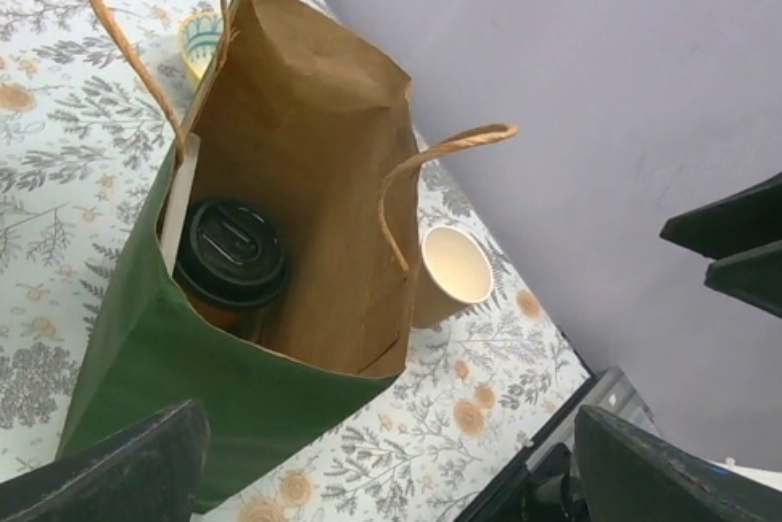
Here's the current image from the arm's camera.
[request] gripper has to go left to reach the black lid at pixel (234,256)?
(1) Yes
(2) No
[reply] 1
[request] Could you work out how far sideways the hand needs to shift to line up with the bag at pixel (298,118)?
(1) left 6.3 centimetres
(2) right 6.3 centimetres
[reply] 1
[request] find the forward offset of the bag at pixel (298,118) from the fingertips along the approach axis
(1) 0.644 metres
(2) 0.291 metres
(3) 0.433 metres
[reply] 2
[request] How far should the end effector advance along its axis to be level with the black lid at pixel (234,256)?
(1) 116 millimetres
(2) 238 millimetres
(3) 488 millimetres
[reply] 2
